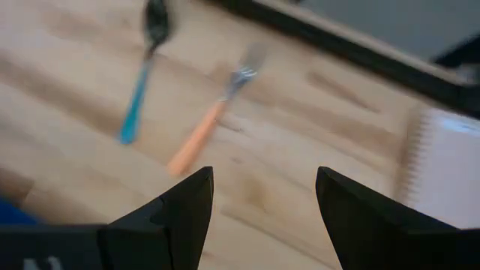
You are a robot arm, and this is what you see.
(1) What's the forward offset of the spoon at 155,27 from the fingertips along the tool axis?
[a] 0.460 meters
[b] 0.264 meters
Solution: [b]
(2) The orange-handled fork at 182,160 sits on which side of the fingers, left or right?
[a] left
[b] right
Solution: [a]
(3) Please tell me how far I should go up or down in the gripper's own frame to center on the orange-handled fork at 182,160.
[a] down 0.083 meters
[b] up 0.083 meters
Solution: [a]
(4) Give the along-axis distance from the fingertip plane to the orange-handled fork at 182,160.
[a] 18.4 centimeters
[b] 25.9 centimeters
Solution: [a]
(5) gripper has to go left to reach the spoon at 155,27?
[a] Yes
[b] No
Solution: [a]
